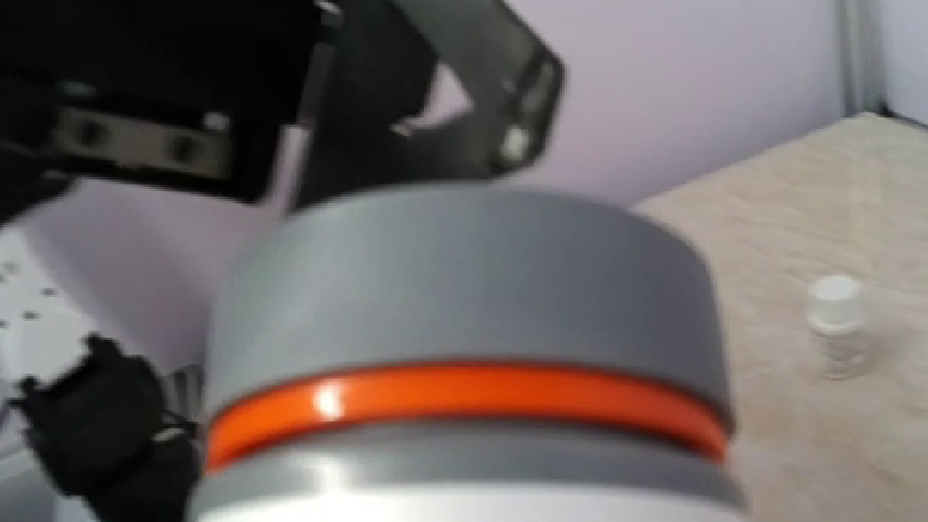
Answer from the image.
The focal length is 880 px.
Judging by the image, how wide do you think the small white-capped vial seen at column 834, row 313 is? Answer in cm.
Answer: Maybe 3.3 centimetres.
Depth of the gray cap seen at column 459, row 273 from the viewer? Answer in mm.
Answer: About 63 millimetres.
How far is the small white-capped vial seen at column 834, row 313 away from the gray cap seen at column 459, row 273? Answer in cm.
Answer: approx 49.3 centimetres
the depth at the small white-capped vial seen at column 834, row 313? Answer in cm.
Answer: It's 50.1 centimetres away.
